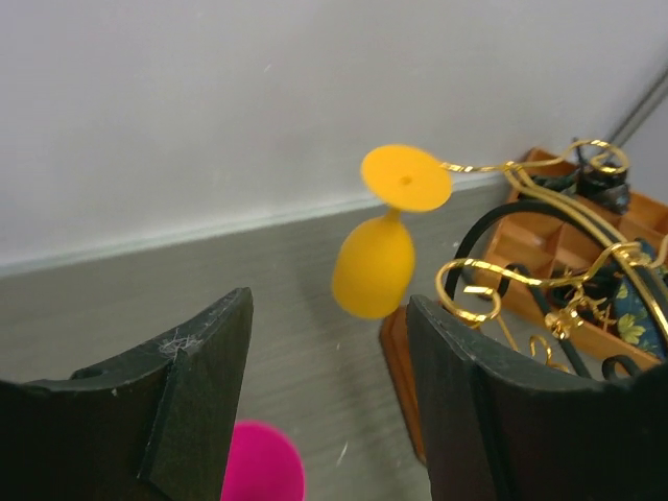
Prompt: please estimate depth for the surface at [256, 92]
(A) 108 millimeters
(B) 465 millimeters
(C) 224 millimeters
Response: (B)

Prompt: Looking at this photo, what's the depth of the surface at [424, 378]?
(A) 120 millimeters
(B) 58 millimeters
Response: (A)

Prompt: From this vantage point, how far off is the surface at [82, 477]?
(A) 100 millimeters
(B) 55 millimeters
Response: (B)

